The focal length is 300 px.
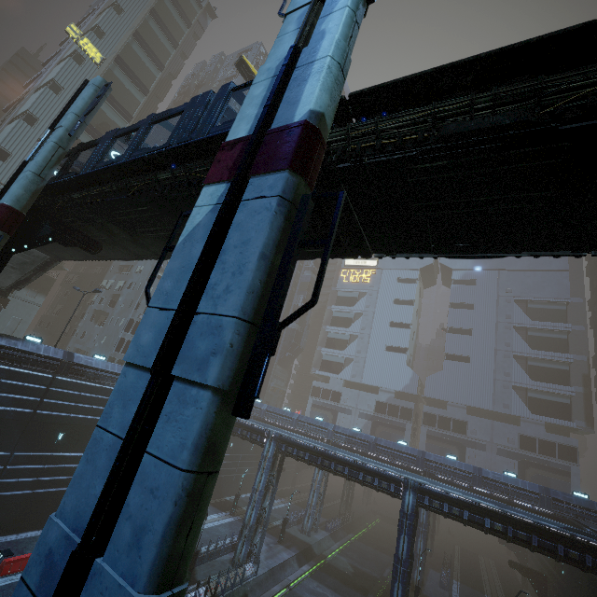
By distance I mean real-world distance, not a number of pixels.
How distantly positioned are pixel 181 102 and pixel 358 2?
259 ft

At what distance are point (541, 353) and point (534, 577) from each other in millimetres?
36630

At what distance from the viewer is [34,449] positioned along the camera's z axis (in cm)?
2441

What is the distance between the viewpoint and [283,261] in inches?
172

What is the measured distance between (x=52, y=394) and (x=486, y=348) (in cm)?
6926

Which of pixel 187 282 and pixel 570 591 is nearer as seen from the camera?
pixel 187 282

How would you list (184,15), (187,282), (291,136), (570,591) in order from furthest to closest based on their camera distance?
(184,15), (570,591), (291,136), (187,282)

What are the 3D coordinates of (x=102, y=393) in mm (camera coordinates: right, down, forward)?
(-18748, 9040, 28500)

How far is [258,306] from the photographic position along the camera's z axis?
4066 mm

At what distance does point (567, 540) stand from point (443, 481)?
1698 cm

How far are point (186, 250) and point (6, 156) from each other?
48.7m

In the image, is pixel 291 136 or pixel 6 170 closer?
pixel 291 136

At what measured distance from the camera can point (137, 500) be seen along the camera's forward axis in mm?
3424

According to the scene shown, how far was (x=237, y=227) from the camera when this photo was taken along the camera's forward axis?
15.4 feet

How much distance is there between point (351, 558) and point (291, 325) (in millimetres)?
48877

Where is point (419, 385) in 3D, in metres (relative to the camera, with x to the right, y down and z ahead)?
(26.79, 19.34, 66.19)

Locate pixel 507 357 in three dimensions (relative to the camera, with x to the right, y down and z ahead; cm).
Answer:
(4126, 1167, 5881)

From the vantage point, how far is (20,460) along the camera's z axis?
77.1ft

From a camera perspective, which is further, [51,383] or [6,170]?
[6,170]

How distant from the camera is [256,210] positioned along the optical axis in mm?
4652

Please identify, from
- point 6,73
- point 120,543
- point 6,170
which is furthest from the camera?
point 6,73

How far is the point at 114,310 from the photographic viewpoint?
46719mm

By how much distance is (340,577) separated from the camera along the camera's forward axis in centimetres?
3338
